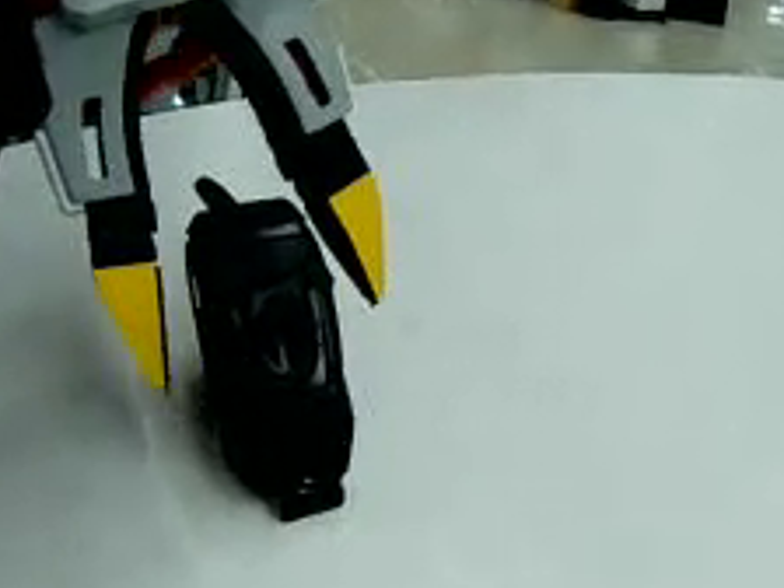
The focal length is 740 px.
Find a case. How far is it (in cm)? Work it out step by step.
Pixel: (264, 355)
Endpoints: (255, 199), (285, 520)
Apparent span = sqrt((285 - 255)^2 + (520 - 199)^2) = 322 px
Physical span ≈ 11.0 cm
Distance from the camera = focal length * physical span / apparent span = 740 * 11.0 / 322 = 25.3 cm
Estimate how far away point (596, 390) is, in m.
0.309
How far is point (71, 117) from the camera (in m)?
0.212
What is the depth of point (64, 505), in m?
0.253
